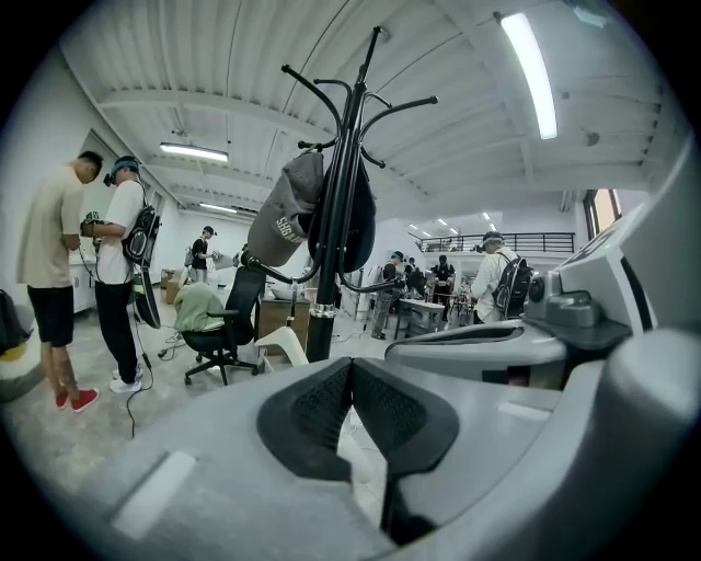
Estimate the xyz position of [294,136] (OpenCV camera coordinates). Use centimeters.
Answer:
(-80.9, -207.3, 189.0)

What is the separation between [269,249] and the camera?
336 millimetres

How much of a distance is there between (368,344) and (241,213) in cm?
528.4

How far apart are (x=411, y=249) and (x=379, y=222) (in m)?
1.233

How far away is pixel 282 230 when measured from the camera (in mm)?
309

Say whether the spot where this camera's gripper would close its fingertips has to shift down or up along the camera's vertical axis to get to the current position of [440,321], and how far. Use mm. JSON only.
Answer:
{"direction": "down", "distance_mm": 699}

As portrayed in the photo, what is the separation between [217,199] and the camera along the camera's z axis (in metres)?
3.813

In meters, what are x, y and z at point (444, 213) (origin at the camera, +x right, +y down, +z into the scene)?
(2.269, -1.598, 3.526)

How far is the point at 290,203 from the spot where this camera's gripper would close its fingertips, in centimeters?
28.4

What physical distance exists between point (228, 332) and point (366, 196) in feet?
4.336

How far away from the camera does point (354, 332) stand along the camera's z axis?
308.1 cm

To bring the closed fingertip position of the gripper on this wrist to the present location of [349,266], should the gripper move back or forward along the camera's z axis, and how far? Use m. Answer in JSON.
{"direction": "forward", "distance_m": 0.248}

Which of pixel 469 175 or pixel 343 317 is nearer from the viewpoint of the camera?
pixel 469 175

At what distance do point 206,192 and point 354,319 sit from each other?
5491 mm

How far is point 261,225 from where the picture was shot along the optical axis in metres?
0.321

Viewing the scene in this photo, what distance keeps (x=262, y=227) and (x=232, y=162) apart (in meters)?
3.698

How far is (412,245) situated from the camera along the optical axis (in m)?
4.612

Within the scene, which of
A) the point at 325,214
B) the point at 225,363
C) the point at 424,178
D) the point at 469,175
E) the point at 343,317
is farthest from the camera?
the point at 343,317

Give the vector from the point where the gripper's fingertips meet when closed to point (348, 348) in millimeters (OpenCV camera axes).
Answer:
(-25, 990, 2248)

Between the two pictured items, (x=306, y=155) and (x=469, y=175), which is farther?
(x=469, y=175)

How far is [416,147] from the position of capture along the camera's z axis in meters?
1.829

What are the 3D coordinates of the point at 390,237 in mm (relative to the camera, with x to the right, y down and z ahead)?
(1095, -1140, 4337)

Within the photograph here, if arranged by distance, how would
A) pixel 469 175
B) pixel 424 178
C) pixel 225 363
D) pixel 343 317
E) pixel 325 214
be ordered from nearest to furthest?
1. pixel 325 214
2. pixel 225 363
3. pixel 469 175
4. pixel 424 178
5. pixel 343 317

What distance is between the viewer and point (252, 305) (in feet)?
4.275

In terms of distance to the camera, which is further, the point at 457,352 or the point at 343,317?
the point at 343,317

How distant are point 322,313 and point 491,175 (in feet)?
10.541

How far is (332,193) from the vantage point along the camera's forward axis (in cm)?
30.8
